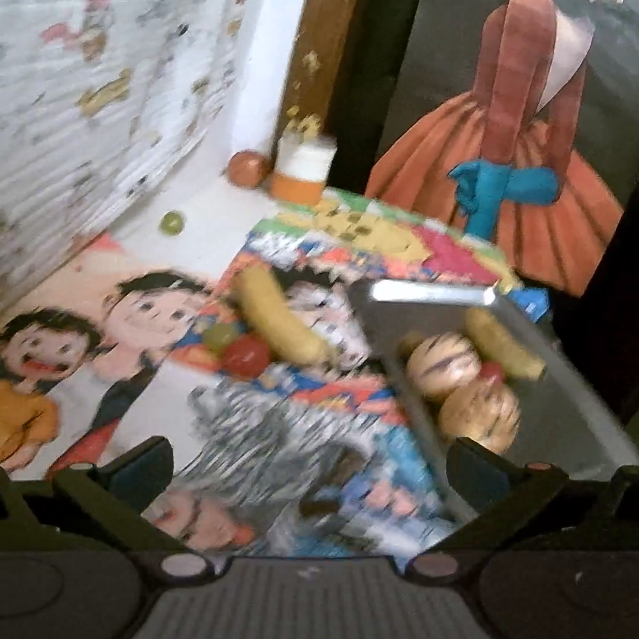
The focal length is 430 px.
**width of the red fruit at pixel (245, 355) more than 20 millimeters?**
yes

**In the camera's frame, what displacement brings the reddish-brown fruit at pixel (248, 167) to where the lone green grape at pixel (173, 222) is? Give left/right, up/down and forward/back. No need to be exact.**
left by 56 millimeters / down by 130 millimeters / back by 168 millimeters

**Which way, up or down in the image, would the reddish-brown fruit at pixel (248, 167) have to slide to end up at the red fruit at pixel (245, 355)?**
down

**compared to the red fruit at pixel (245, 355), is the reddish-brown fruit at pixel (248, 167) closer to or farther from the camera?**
farther

